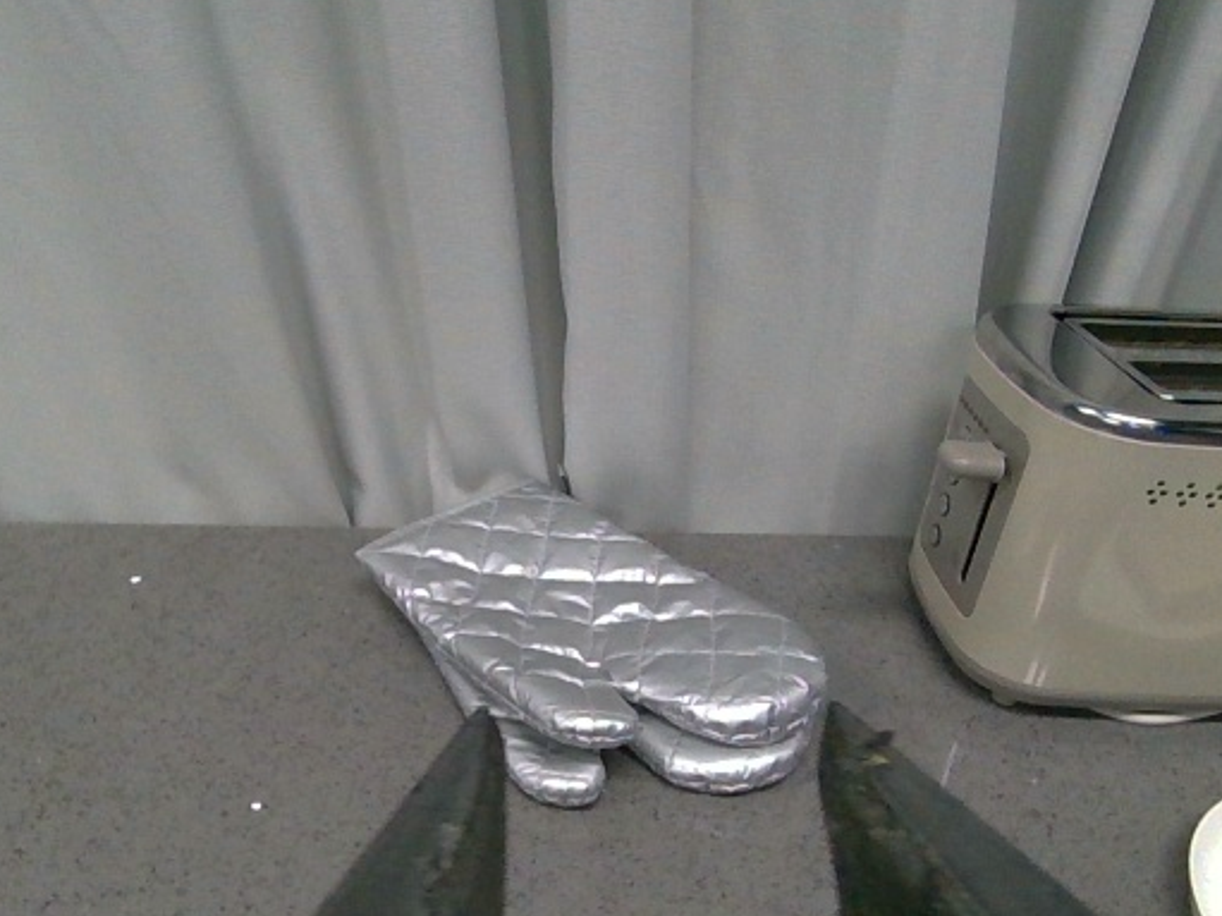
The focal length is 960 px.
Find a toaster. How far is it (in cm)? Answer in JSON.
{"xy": [1117, 553], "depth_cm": 46.0}
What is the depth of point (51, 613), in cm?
58.4
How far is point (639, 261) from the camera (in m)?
0.558
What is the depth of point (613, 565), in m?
0.583
